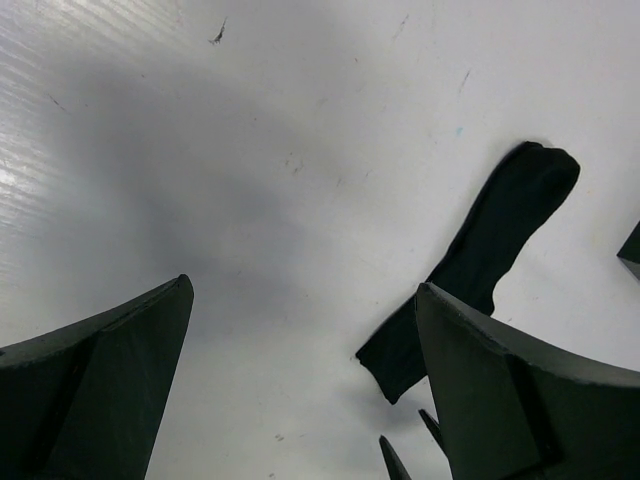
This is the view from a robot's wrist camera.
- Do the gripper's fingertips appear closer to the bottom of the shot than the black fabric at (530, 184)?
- yes
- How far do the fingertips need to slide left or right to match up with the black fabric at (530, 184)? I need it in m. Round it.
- 0.18 m right
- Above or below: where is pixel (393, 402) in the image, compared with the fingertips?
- below
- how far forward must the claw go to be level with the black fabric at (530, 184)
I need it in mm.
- 166 mm
